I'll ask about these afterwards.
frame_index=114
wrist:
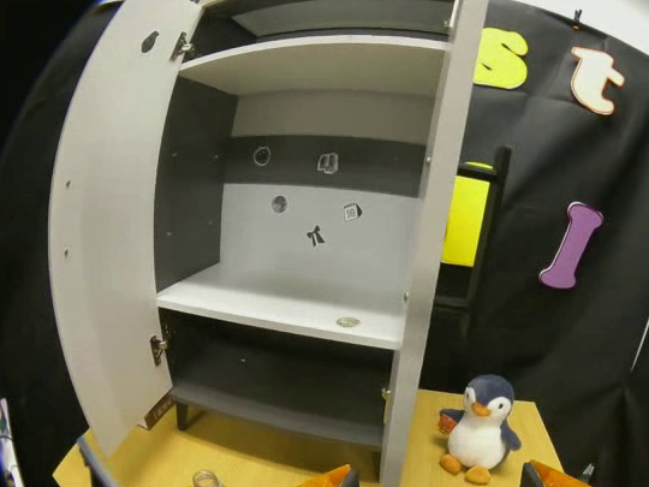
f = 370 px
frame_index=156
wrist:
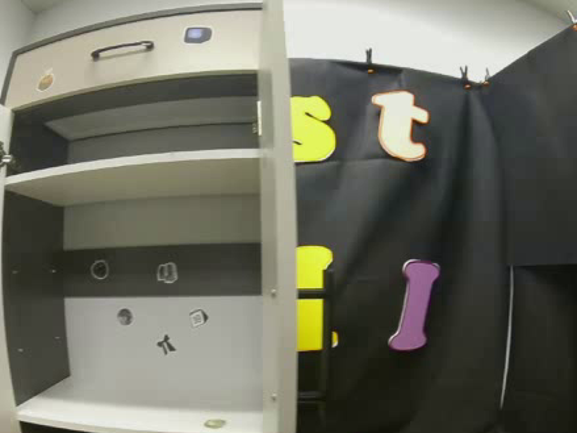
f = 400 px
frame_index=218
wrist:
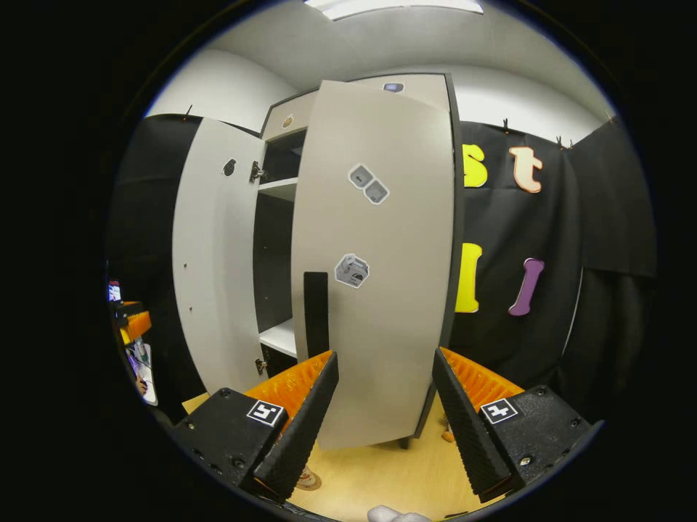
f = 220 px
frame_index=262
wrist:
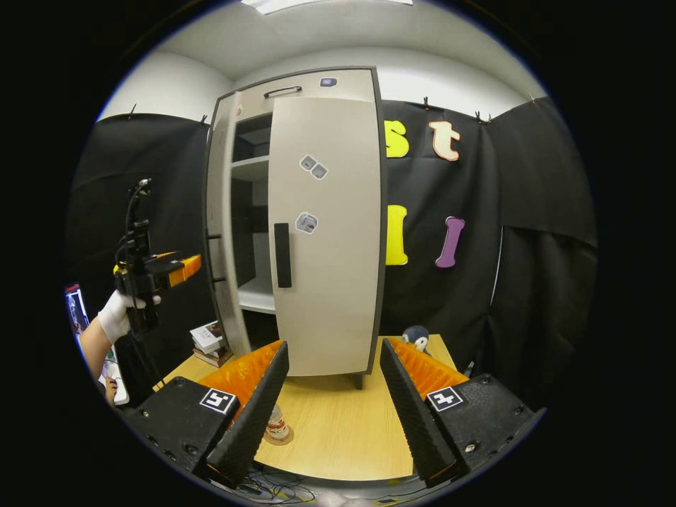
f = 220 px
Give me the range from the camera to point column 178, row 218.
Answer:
88 centimetres
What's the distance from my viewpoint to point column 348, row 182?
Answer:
45 centimetres
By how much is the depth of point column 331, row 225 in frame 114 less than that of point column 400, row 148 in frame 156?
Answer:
43 centimetres
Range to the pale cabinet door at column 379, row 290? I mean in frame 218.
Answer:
34 centimetres
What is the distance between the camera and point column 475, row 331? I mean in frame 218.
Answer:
81 centimetres
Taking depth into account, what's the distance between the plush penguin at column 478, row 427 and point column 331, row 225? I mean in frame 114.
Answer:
55 centimetres
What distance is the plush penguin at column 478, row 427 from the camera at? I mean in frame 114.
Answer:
53 centimetres
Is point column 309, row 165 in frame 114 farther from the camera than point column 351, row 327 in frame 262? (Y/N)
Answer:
Y
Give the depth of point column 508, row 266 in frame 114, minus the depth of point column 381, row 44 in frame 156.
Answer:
-36 centimetres
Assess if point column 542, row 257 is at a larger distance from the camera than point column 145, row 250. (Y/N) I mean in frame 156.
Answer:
Y
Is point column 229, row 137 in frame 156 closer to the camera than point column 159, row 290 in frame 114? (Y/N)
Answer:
N
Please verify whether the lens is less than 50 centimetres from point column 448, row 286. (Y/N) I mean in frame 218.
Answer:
Y
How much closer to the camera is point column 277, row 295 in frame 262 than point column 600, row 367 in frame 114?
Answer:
39 centimetres
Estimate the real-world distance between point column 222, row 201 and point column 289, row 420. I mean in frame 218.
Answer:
56 centimetres
